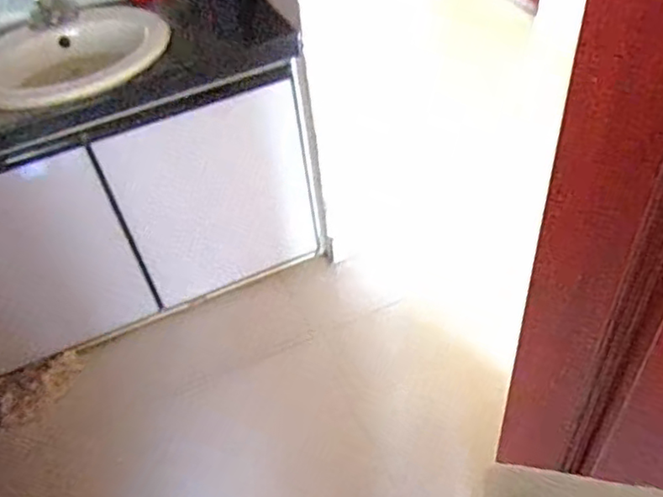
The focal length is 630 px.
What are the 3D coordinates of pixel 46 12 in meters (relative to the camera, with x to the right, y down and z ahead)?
(-0.697, -0.578, 1.580)

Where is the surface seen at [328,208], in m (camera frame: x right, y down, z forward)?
(-0.007, -0.120, 1.915)

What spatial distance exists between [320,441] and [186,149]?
1.053 m

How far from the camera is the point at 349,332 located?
83.27 inches

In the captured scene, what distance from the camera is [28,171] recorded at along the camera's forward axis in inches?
60.03

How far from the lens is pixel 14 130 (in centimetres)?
143.3

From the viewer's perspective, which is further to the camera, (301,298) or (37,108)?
(301,298)

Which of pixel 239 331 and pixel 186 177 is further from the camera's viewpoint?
pixel 239 331

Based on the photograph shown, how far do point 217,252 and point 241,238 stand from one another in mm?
85

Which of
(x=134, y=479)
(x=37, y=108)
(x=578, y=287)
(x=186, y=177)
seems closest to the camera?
(x=578, y=287)

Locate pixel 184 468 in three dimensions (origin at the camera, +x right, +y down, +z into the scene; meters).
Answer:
(-0.482, 0.720, 2.048)

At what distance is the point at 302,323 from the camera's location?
2.108 metres

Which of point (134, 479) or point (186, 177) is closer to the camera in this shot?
point (186, 177)

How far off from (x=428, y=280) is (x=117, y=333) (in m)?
1.001

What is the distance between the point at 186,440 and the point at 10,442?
513 mm

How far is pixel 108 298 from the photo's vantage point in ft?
6.134

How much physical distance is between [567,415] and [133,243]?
4.498ft

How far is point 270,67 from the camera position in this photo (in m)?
1.715

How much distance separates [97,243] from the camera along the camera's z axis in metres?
1.770

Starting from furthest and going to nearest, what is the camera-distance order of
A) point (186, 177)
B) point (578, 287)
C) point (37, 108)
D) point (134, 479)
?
point (134, 479) > point (186, 177) > point (37, 108) > point (578, 287)

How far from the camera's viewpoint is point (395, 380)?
213.1 centimetres

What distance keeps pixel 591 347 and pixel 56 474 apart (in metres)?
1.740

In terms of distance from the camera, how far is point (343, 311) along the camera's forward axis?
2.116 meters
